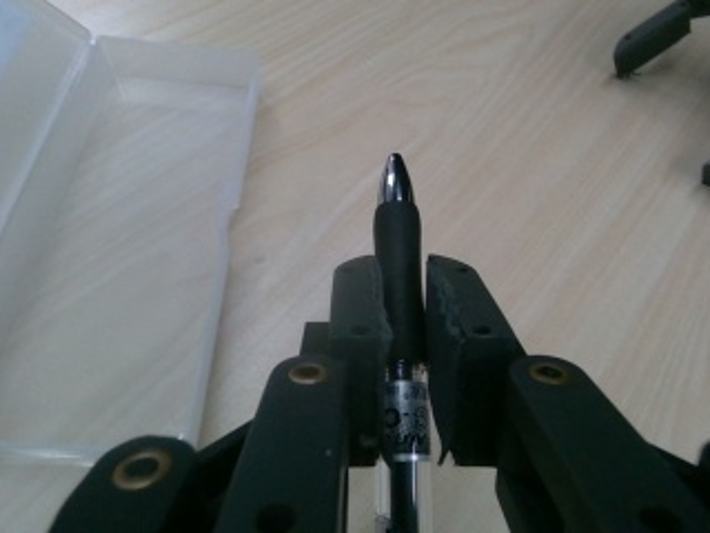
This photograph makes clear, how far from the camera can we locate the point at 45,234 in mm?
182

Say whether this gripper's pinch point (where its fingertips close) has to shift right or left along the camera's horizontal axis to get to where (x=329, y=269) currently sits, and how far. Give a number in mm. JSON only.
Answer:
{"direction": "left", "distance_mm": 20}

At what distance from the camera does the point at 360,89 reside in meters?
0.240

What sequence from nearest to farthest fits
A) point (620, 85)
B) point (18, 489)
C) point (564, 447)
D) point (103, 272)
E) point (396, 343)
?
point (564, 447) → point (396, 343) → point (18, 489) → point (103, 272) → point (620, 85)

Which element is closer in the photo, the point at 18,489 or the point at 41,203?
the point at 18,489

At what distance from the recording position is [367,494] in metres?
0.146

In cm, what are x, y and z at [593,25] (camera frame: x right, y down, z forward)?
(14.6, -14.8, 29.4)

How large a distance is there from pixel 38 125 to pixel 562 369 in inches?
7.85

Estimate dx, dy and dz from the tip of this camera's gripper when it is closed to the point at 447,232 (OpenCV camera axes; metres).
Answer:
(0.029, -0.022, 0.091)

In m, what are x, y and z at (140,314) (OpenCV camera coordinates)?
(-0.076, 0.017, 0.171)

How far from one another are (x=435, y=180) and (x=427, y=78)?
0.068m

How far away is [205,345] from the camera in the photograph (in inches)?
6.54

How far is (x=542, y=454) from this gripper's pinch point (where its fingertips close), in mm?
57

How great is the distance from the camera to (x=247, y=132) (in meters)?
0.212

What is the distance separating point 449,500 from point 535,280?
3.67 inches

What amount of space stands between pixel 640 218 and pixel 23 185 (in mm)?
256

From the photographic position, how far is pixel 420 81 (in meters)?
0.249

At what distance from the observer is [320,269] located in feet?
0.618

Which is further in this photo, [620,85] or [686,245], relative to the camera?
[620,85]

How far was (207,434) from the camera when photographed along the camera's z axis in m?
0.155

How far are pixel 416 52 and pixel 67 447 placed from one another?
238mm

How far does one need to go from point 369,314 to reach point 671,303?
6.90 inches

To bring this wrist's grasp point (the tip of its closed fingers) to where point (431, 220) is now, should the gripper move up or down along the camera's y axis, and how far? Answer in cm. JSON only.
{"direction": "up", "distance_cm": 2.7}

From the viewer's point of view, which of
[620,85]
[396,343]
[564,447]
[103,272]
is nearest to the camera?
[564,447]

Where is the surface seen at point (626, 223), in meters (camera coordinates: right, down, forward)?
(0.124, -0.020, 0.219)

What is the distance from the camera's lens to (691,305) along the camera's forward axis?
0.201 meters
